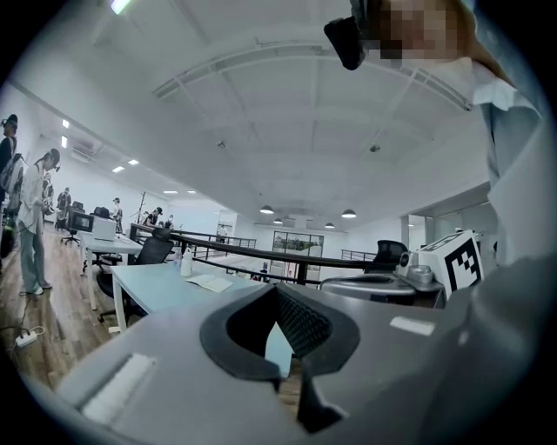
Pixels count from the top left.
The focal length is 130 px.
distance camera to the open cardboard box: Can't see any open cardboard box.
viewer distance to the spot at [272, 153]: 3.73 m.
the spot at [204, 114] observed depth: 2.34 m.
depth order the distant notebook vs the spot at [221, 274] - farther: The spot at [221, 274].
